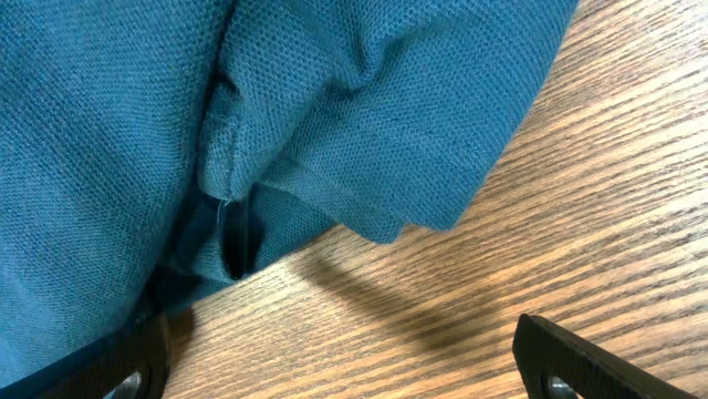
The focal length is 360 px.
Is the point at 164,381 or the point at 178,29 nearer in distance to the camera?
the point at 178,29

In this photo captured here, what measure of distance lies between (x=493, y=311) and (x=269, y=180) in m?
0.079

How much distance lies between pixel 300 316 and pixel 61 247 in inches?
2.95

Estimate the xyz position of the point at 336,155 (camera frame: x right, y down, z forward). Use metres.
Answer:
(-0.003, -0.010, 0.088)

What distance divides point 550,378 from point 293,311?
0.083 metres

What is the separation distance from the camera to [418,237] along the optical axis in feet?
0.366

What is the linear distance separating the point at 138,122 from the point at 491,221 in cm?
9.3

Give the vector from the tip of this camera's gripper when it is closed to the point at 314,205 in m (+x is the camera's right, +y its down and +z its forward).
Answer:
(-0.010, -0.033, 0.007)

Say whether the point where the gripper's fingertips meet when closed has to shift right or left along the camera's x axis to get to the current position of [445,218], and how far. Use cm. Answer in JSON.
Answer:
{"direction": "right", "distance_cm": 2.3}

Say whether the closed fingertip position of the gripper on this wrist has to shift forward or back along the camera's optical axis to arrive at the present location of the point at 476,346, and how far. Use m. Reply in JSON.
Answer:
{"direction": "forward", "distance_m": 0.019}

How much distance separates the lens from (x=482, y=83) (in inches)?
2.94

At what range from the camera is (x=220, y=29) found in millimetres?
65

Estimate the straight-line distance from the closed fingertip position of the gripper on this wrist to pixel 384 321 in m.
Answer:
0.030

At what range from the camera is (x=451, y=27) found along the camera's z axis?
7.1 cm

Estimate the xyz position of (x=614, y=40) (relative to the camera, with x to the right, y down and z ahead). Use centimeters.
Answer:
(6.4, -3.8, 8.6)

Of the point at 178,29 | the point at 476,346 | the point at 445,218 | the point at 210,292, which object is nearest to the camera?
the point at 178,29

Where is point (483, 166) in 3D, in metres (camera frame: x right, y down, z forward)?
(0.030, -0.007, 0.082)

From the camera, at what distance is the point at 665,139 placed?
8.8 cm

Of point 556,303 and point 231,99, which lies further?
point 556,303

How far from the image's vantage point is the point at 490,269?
107 millimetres

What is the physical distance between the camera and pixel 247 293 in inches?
5.32

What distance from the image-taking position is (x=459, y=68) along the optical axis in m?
0.074

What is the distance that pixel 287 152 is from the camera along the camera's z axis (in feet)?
0.307

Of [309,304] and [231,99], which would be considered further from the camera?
[309,304]

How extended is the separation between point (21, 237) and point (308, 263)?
0.255ft

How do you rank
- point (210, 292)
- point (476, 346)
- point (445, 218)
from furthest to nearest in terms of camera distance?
point (210, 292) → point (476, 346) → point (445, 218)

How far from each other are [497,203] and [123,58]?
96mm
